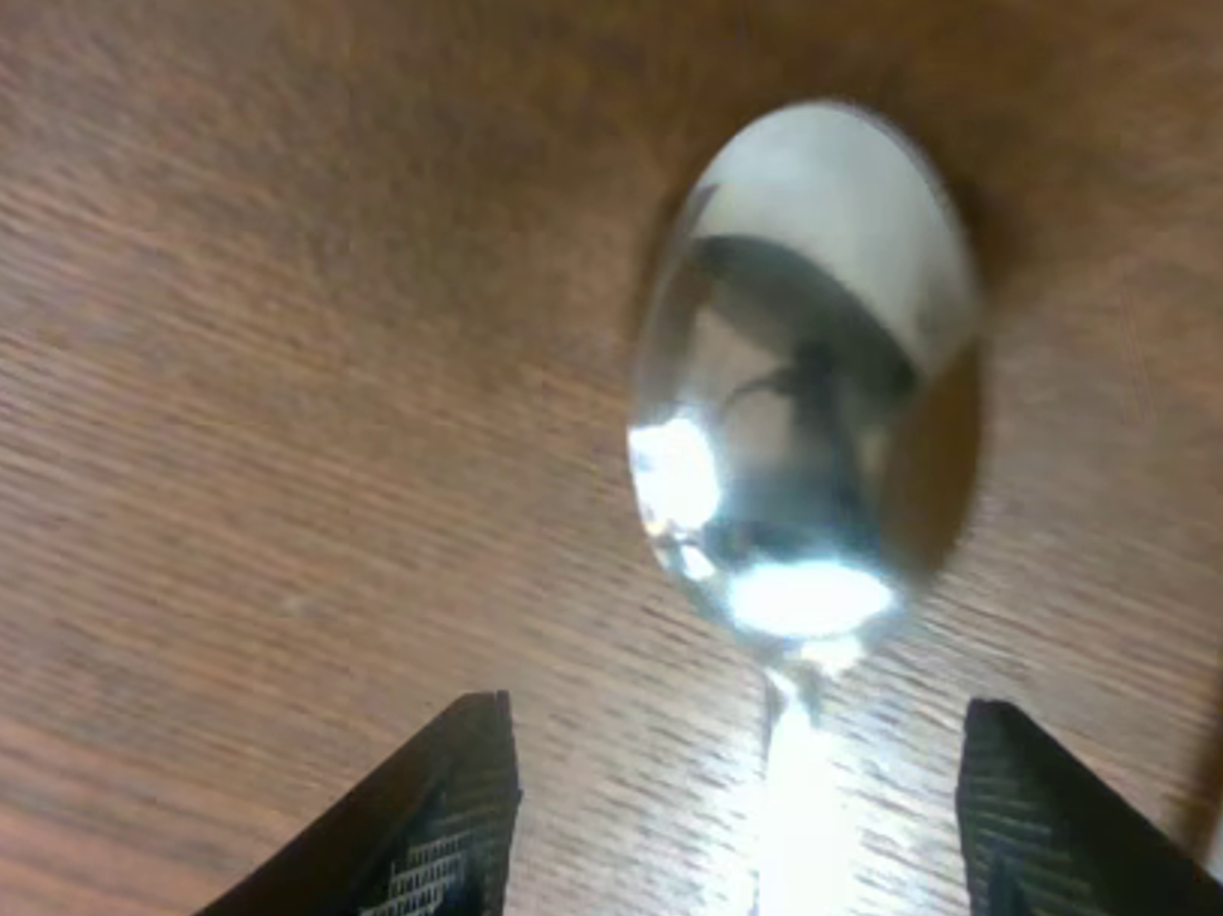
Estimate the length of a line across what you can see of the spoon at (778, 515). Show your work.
True span ~ 3.8 cm
Edge pixels: (644, 513), (963, 520)
Apparent span = sqrt((963 - 644)**2 + (520 - 513)**2) = 319 px
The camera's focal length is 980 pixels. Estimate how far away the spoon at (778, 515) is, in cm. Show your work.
Depth = focal length * true span / apparent span = 980 * 3.8 / 319 = 11.7 cm
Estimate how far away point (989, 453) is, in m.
0.126
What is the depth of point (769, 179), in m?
0.110
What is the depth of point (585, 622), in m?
0.135
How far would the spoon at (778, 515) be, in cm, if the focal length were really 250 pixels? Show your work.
Depth = focal length * true span / apparent span = 250 * 3.8 / 319 = 3.0 cm
